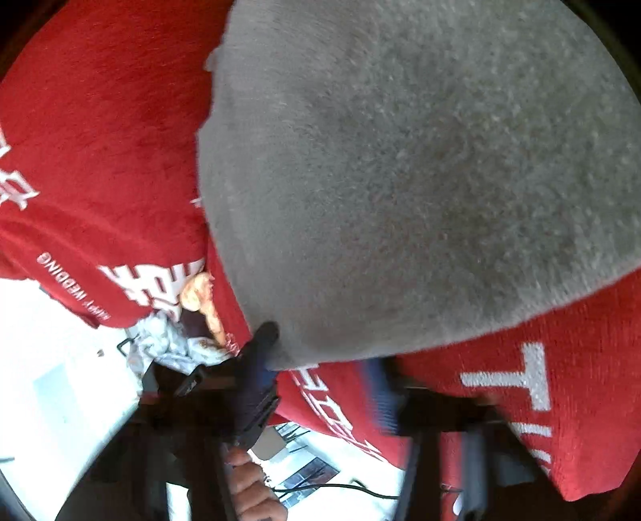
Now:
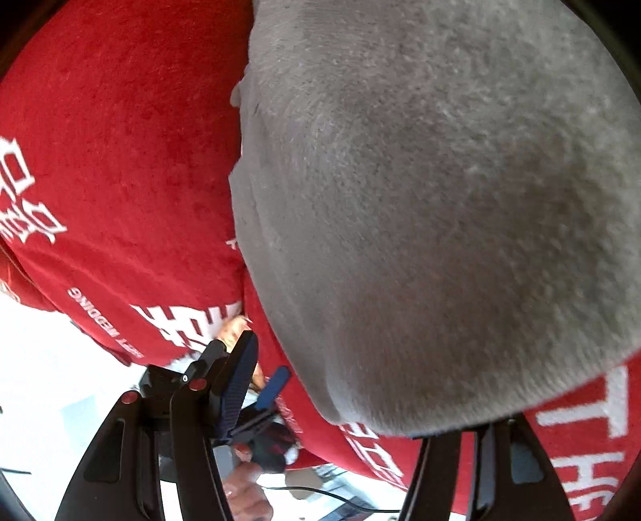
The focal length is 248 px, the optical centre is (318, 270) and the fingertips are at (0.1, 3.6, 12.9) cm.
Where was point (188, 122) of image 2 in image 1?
[163, 86]
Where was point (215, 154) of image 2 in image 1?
[186, 116]
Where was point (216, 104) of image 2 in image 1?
[191, 69]
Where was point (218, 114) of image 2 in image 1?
[192, 78]
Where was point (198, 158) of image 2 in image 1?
[170, 120]
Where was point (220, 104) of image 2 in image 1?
[195, 70]
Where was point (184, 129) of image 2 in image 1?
[159, 93]
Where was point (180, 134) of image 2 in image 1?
[154, 97]
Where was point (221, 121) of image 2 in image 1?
[194, 85]
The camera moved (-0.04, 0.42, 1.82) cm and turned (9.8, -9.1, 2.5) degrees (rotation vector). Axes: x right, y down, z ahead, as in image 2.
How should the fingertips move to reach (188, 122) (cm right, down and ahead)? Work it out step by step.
In image 1: (163, 86)
Lens distortion: too large to triangulate
Depth: about 21.4 cm
Right of the camera: about -14.7 cm
Down from the camera: about -16.8 cm
Offset = (right, down, depth) - fingertips = (-14.7, -16.8, 21.4) - (0.1, 3.6, 12.9) = (-14.8, -20.4, 8.5) cm
Would closing now pinch that exact spot? no
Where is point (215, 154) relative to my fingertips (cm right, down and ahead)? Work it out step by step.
In image 1: (186, 116)
Lens distortion: too large to triangulate
Depth: about 27.2 cm
Right of the camera: about -13.2 cm
Down from the camera: about -14.9 cm
Offset = (right, down, depth) - fingertips = (-13.2, -14.9, 27.2) - (0.1, 3.6, 12.9) = (-13.3, -18.5, 14.3) cm
Would closing now pinch that exact spot? no
